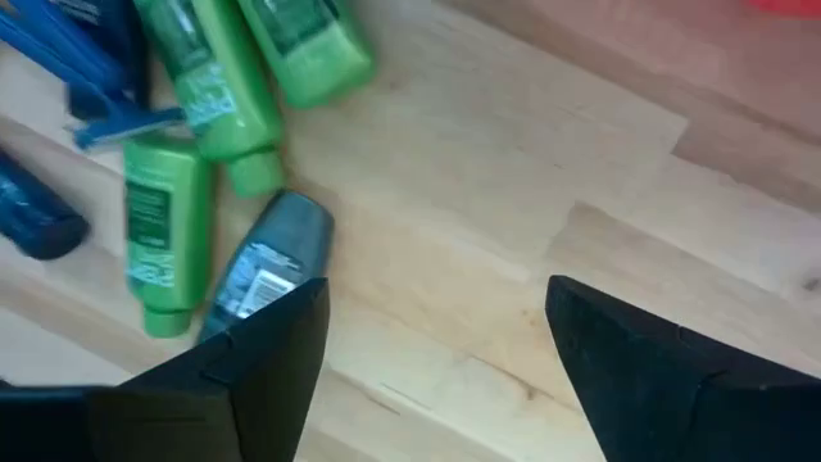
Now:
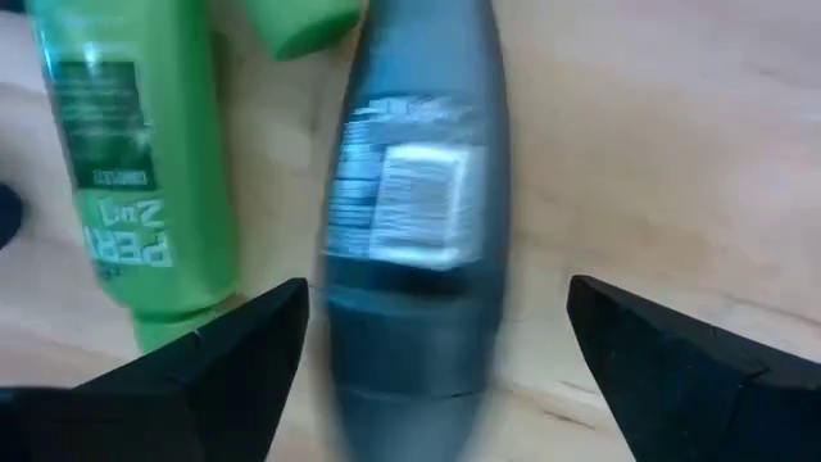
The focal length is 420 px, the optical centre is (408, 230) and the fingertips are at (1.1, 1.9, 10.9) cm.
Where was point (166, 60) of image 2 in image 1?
[186, 192]
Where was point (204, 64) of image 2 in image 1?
[205, 192]
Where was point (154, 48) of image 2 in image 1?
[181, 189]
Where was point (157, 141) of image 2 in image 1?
[173, 229]
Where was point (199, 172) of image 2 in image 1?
[193, 244]
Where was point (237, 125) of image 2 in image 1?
[220, 216]
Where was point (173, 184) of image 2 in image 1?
[178, 249]
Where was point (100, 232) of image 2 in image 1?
[136, 263]
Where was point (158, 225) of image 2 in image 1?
[167, 266]
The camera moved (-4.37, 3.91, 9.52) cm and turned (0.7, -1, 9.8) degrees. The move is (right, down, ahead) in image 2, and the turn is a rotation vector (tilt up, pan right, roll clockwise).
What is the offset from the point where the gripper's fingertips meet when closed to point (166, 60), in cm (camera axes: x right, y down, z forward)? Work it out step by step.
Same point in image 1: (186, 192)
Lens distortion: small
Corrected for the turn = (186, 192) rotated by (-0.7, 1, -9.8) degrees = (193, 235)
Parallax in y = 235 - 60 = 175 px
Pixels from centre = 235 - 230 = 5 px
Depth = (focal length * move down - pixels from centre * move ahead) / parallax = (420 * 3.91 - 5 * 9.52) / 175 = (1642.2 - 47.6) / 175 = 1594.6 / 175 = 9.1 cm
Right of the camera = (x - centre x) * depth / focal length = (166 - 408) * 9.1 / 420 = -5.2 cm
Down from the camera = (y - centre y) * depth / focal length = (60 - 230) * 9.1 / 420 = -3.7 cm
From the fingertips = (right, down, depth) - fingertips = (-5.2, -3.7, 9.1) - (1.1, 1.9, 10.9) = (-6.3, -5.6, -1.8) cm
Between the fingers? no
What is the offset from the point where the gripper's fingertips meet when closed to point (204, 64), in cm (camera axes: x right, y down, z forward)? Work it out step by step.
Same point in image 1: (205, 192)
Lens distortion: small
Corrected for the turn = (205, 192) rotated by (-0.7, 1, -9.8) degrees = (211, 232)
Parallax in y = 232 - 64 = 168 px
Pixels from centre = 232 - 230 = 2 px
Depth = (focal length * move down - pixels from centre * move ahead) / parallax = (420 * 3.91 - 2 * 9.52) / 168 = (1642.2 - 19.04) / 168 = 1623.16 / 168 = 9.7 cm
Right of the camera = (x - centre x) * depth / focal length = (204 - 408) * 9.7 / 420 = -4.7 cm
Down from the camera = (y - centre y) * depth / focal length = (64 - 230) * 9.7 / 420 = -3.8 cm
From the fingertips = (right, down, depth) - fingertips = (-4.7, -3.8, 9.7) - (1.1, 1.9, 10.9) = (-5.8, -5.7, -1.2) cm
Between the fingers? no
